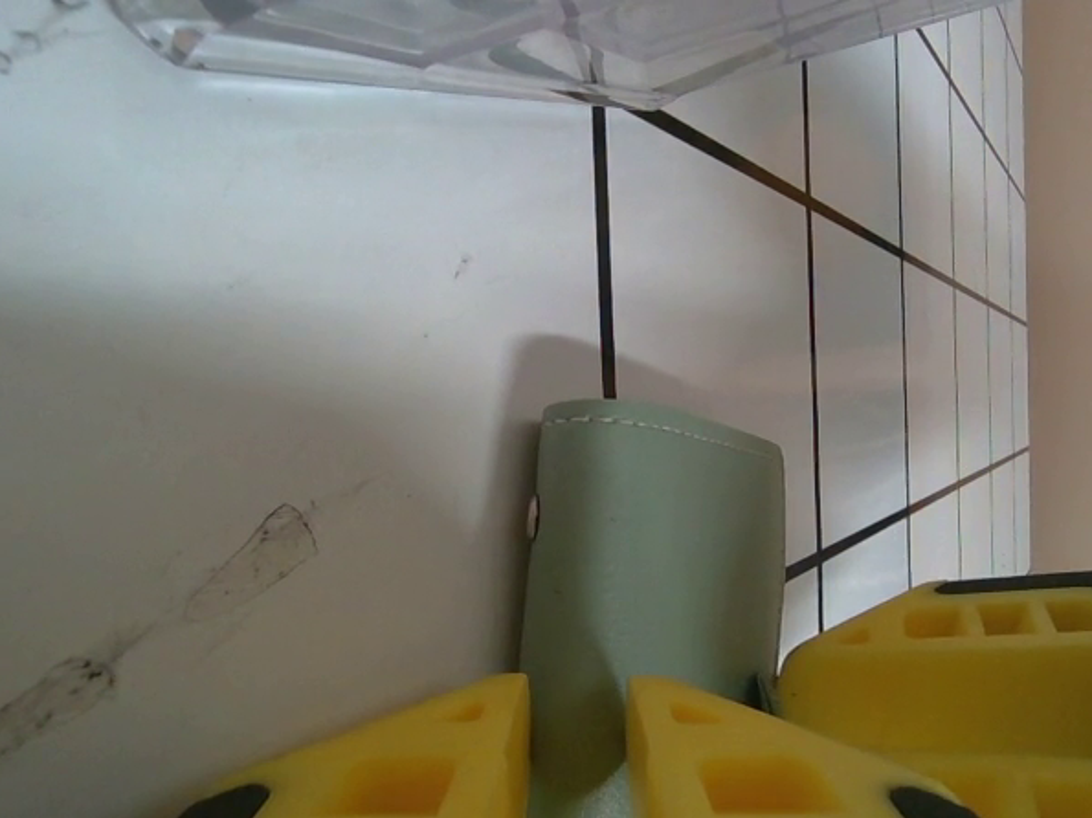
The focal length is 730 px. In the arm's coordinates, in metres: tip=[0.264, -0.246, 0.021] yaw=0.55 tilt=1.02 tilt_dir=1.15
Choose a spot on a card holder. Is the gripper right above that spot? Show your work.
Card holder: pixel (654, 551)
Going straight down, the gripper lands at: (578, 708)
Gap right in the picture ≈ 0.013 m
Gap up in the picture ≈ 0.020 m
Picture right, in the arm's axes = (cos(yaw), sin(yaw)) = (cos(0.55), sin(0.55)) = (0.853, 0.523)
Picture up, in the arm's axes = (-sin(yaw), cos(yaw)) = (-0.523, 0.853)
Move = gap right × picture right + gap up × picture up = 0.013 × (0.853, 0.523) + 0.020 × (-0.523, 0.853) = (0.001, 0.024) m
New position = tip + move = (0.264, -0.246) + (0.001, 0.024) = (0.265, -0.222) m
Distance to move = √(0.001² + 0.024²) = 0.024 m
Lined up (within 0.02 m)? 0.024 ≥ 0.02, so no
